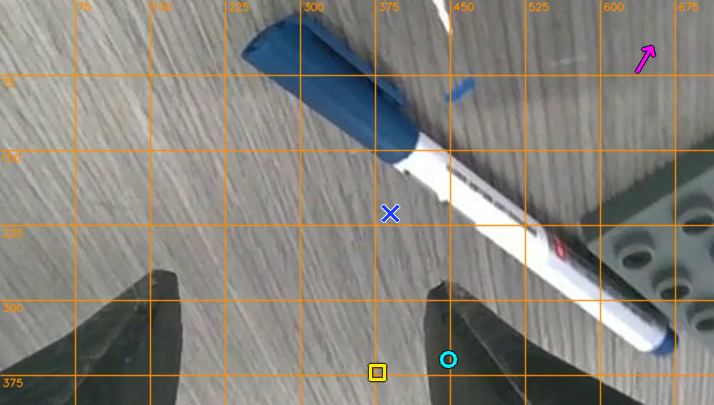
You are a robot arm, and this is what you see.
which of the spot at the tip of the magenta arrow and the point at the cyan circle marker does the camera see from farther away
the spot at the tip of the magenta arrow

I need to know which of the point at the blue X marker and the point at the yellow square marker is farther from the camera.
the point at the yellow square marker

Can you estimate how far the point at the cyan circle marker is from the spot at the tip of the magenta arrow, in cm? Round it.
about 9 cm

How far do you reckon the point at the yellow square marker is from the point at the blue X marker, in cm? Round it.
about 7 cm

